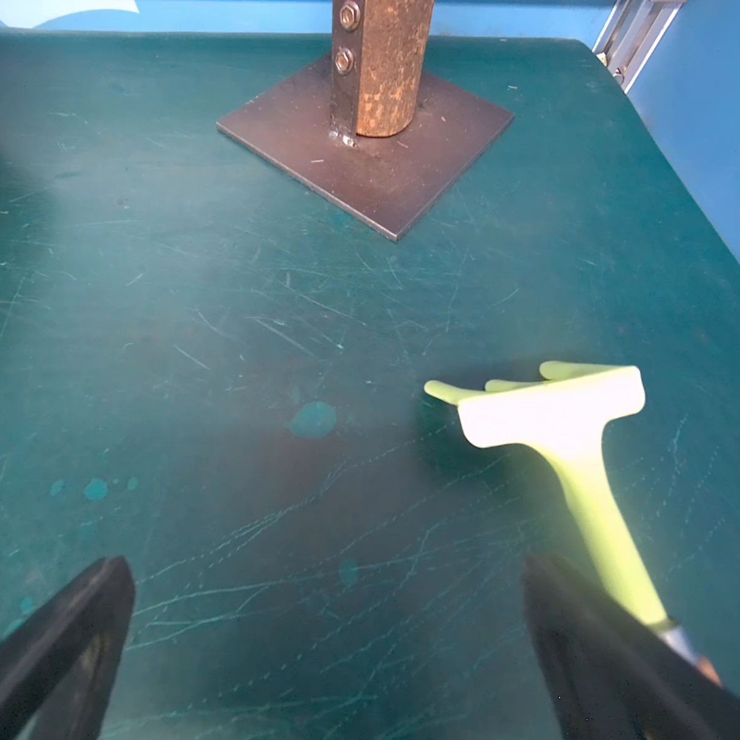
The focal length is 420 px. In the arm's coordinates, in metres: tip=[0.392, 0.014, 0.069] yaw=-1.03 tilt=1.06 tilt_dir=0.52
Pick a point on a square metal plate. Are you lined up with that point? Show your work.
Square metal plate: pixel (369, 159)
Where the gripper would land if lowered straight down: (311, 613)
Error right in the picture ≈ 0.032 m
Error up in the picture ≈ 0.235 m
Picture right, in the arm's axes = (cos(yaw), sin(yaw)) = (cos(-1.03), sin(-1.03)) = (0.515, -0.857)
Picture up, in the arm's axes = (-sin(yaw), cos(yaw)) = (0.857, 0.515)
Move = error right · picture right + error up · picture up = 0.032 · (0.515, -0.857) + 0.235 · (0.857, 0.515) = (0.218, 0.094) m
New position = tip + move = (0.392, 0.014) + (0.218, 0.094) = (0.610, 0.108) m
Length of the move = √(0.218² + 0.094²) = 0.237 m
Lined up (within 0.02 m)? 0.237 ≥ 0.02, so no
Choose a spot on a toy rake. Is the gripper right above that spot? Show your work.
Toy rake: pixel (553, 410)
Where the gripper would land if lowered straight down: (311, 613)
Error right in the picture ≈ 0.085 m
Error up in the picture ≈ 0.058 m
Picture right, in the arm's axes = (cos(yaw), sin(yaw)) = (cos(-1.03), sin(-1.03)) = (0.515, -0.857)
Picture up, in the arm's axes = (-sin(yaw), cos(yaw)) = (0.857, 0.515)
Move = error right · picture right + error up · picture up = 0.085 · (0.515, -0.857) + 0.058 · (0.857, 0.515) = (0.093, -0.043) m
New position = tip + move = (0.392, 0.014) + (0.093, -0.043) = (0.485, -0.029) m
Length of the move = √(0.093² + (-0.043)²) = 0.102 m
Lined up (within 0.02 m)? 0.102 ≥ 0.02, so no
